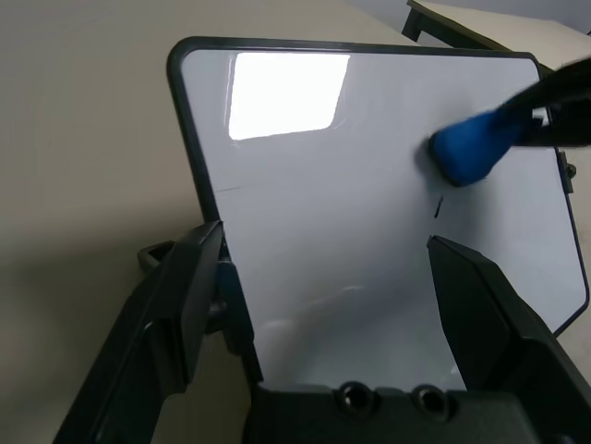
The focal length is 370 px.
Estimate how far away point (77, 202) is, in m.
0.234
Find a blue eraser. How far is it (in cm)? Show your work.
Pixel: (466, 148)
Edges: (469, 119), (492, 167)
Span in the image = √((492 - 469)² + (167 - 119)²) = 53 px
Actual span ≈ 2.7 cm
Distance from the camera = focal length · actual span / span in the image = 370 · 2.7 / 53 = 18.8 cm
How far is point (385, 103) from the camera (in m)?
0.167
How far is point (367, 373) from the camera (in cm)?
14.7
